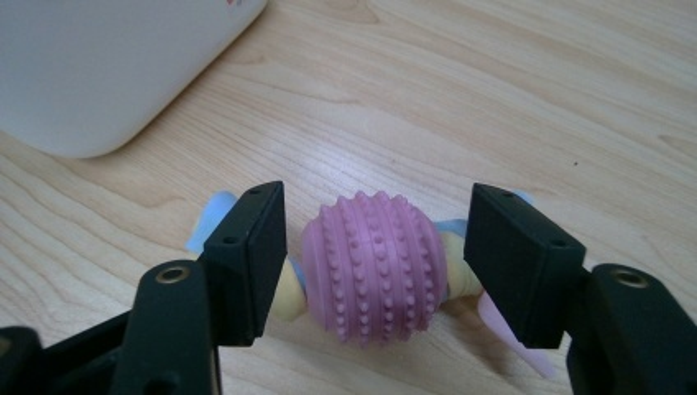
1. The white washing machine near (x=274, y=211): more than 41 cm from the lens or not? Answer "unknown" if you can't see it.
unknown
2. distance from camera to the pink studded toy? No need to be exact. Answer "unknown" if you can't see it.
Approximately 11 cm.
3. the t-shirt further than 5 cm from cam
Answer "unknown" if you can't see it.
unknown
